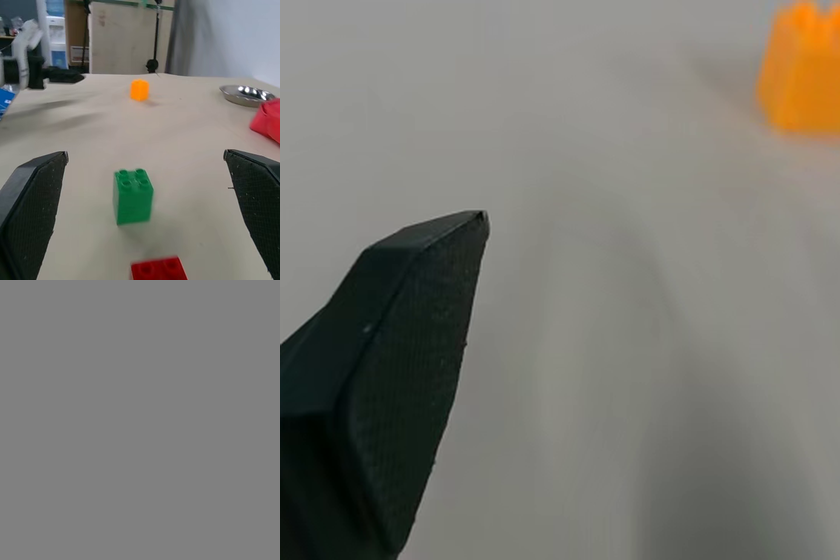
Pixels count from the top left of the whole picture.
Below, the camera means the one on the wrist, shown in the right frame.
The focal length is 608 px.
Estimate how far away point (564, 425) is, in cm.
12.6
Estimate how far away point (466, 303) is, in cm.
9.3
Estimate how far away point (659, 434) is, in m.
0.128
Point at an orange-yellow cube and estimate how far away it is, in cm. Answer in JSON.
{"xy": [819, 68], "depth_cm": 22.6}
